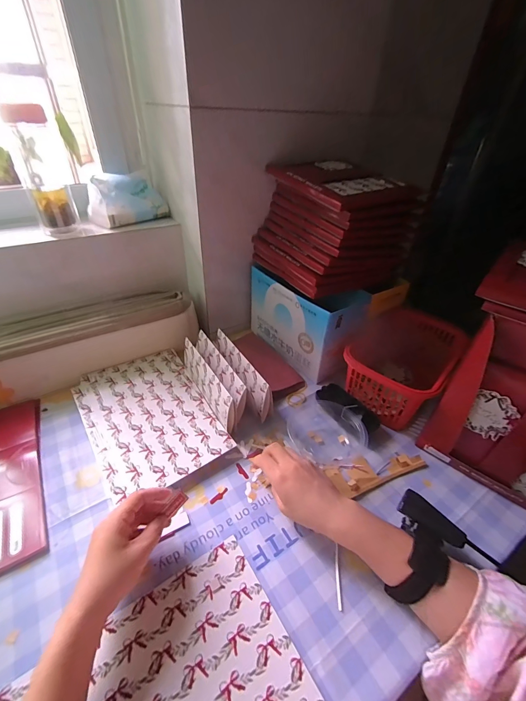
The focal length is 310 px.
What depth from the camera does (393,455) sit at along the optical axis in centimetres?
48.2

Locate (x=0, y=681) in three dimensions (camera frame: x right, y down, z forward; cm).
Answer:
(-23.8, 30.0, 28.2)

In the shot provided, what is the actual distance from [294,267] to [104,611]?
1.626 ft

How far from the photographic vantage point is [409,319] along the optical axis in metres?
0.62

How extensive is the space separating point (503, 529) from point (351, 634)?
0.25m

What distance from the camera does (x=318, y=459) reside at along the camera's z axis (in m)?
0.47

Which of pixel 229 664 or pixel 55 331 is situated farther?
pixel 55 331

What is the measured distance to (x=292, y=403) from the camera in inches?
21.95

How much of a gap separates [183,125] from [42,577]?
24.43 inches

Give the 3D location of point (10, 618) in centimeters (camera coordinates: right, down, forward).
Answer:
(-25.7, 27.3, 31.7)

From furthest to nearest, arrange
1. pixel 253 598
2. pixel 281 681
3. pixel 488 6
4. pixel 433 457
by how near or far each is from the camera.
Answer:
pixel 488 6, pixel 433 457, pixel 253 598, pixel 281 681

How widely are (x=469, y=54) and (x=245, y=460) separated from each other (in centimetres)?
112.4

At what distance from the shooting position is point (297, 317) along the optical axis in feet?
1.87

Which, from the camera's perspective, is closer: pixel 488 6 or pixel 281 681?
pixel 281 681

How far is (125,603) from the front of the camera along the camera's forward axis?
330mm

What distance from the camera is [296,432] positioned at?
20.08 inches

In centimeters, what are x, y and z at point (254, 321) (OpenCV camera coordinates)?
(-1.8, -6.5, 70.5)

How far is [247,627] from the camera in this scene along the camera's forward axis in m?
0.32

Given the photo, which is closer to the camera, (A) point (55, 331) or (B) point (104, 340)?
(A) point (55, 331)

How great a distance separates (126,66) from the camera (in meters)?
0.55

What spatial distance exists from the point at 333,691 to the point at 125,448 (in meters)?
0.36

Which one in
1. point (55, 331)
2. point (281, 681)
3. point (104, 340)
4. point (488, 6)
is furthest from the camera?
point (488, 6)

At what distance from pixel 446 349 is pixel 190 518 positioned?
1.729ft
